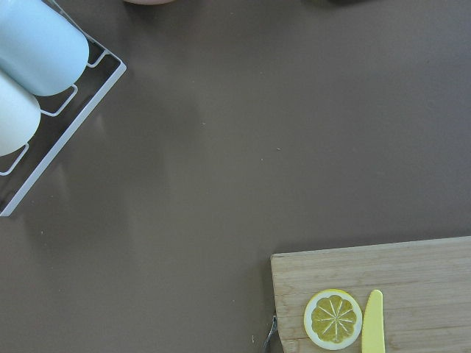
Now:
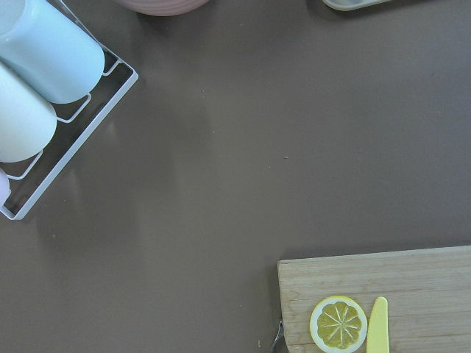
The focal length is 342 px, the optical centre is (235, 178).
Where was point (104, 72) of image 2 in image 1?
[90, 63]
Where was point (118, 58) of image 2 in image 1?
[104, 49]
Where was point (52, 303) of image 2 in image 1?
[42, 301]
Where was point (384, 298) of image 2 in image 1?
[379, 291]
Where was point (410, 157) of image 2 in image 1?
[405, 147]
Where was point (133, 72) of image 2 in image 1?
[121, 63]
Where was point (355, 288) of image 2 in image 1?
[349, 281]
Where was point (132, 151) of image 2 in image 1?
[121, 144]
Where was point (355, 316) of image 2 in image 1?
[350, 310]
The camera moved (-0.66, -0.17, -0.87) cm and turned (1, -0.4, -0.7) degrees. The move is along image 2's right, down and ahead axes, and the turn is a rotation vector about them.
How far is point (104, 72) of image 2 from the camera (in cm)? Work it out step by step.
Match in image 1: (90, 63)
Lens distortion: small
Without the rotation = (90, 63) rotated by (-1, 0.4, 0.7) degrees = (95, 68)
Disparity in x = 95 − 104 = -9 px, too small to triangulate
Depth ≈ 41.6 cm
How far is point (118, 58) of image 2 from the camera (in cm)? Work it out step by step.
Match in image 1: (104, 49)
Lens distortion: small
Without the rotation = (104, 49) rotated by (-1, 0.4, 0.7) degrees = (109, 55)
Disparity in x = 109 − 118 = -9 px, too small to triangulate
Depth ≈ 41.4 cm
